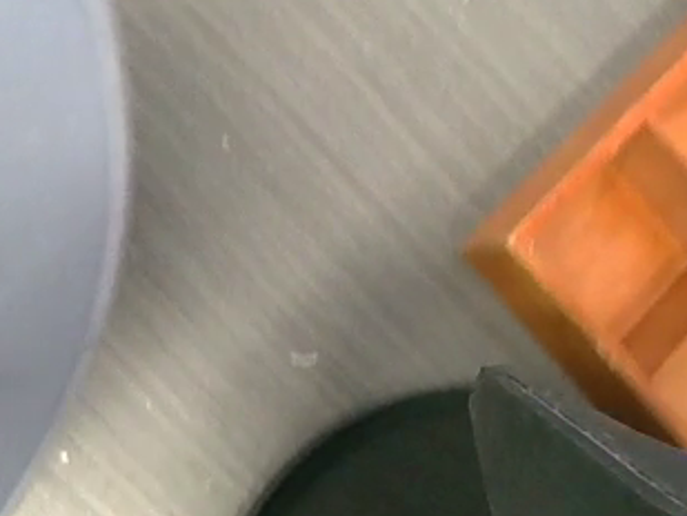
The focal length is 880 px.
What's the z-distance of pixel (259, 497) from the camera? (Unit: m) Round it. Answer: 0.38 meters
Is the gap between the camera and pixel (310, 441) smaller than 0.2 meters? Answer: no
What's the camera's distance to pixel (290, 216)? (Unit: m) Round it. Answer: 0.39 meters
How far does pixel (312, 376) lie from the point of view of this shot? (Unit: m) Round it. Answer: 0.39 meters
If I'm looking through this camera, how far away is pixel (383, 410)? (Unit: m) Round it. Answer: 0.40 meters
How far away does pixel (205, 316) sit from the point where this was shot? (Unit: m) Round it. Answer: 0.38 meters
Could you work out the distance between pixel (310, 441) and pixel (239, 290)? (Unit: m) Round it. Answer: 0.07 meters
